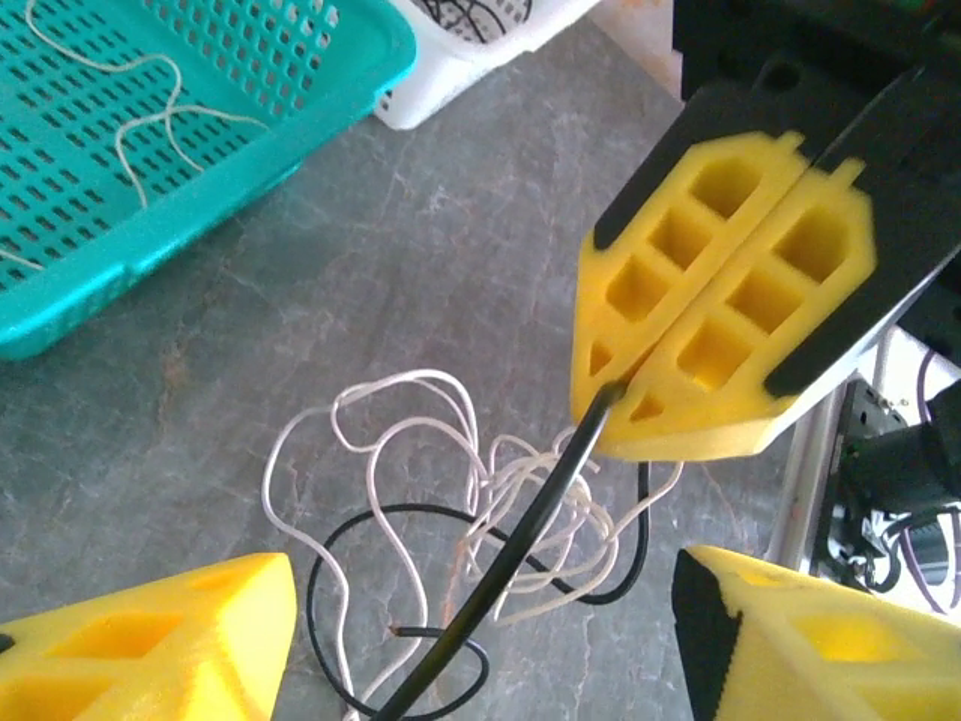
Relative to my fingertips, how far to the side is the white basket located at (455, 60) (mm)? A rough figure will do.
I'd say 15 millimetres to the left.
The teal basket located at (305, 66) is the target. How far do I shift sideways and vertically to align (mm)? A rough figure will do.
Move the gripper 99 millimetres to the left and 78 millimetres up.
How far must you still advance to be level with the white basket located at (455, 60) (mm)? A rough figure will do.
Something like 288 millimetres.
Forward distance along the gripper's pointing direction, fingertips to the teal basket located at (305, 66) (mm)? A rough figure will do.
293 millimetres or so.
